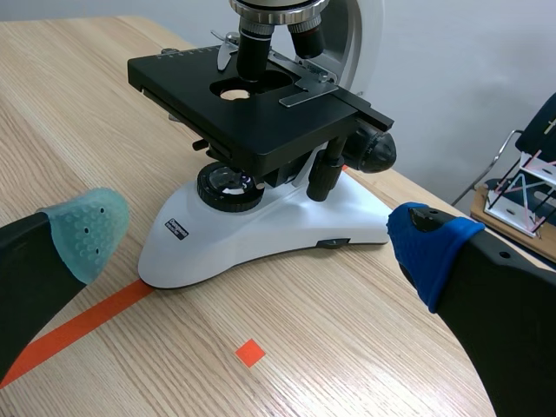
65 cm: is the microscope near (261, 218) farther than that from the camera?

No

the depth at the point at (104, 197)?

About 10.0 cm

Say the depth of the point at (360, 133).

About 32.8 cm

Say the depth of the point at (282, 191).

About 35.7 cm

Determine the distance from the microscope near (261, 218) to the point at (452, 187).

About 139.6 cm

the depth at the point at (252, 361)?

About 29.7 cm

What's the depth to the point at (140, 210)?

About 38.9 cm

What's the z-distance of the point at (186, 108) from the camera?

About 22.0 cm

